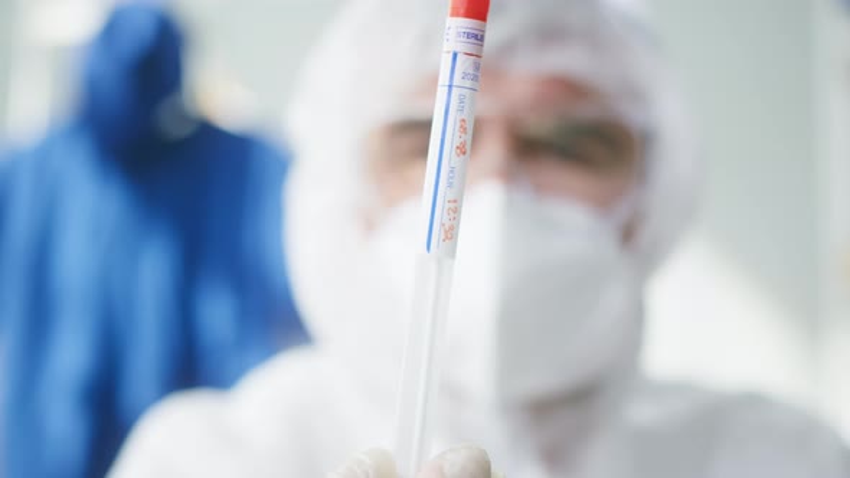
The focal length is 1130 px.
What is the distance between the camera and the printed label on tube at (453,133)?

Looks like 38.8 centimeters.

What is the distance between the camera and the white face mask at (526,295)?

Looks like 57.0 centimeters.

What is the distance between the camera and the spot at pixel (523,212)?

Looks like 57.9 centimeters.

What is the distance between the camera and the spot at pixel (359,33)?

Looks like 61.1 centimeters.

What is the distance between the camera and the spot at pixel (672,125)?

Looks like 63.1 centimeters.

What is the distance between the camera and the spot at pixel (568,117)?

Looks like 60.7 centimeters.

